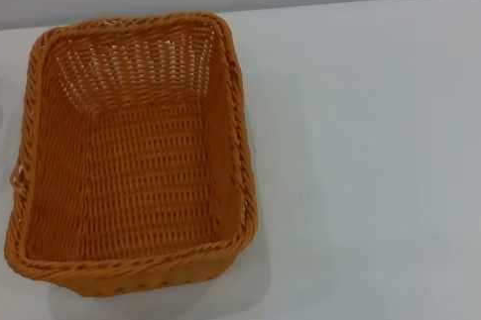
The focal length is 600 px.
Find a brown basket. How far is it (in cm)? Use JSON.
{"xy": [132, 179], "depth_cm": 60.8}
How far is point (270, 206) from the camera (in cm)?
58.7
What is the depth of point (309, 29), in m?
0.730
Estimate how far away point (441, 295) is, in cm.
52.4
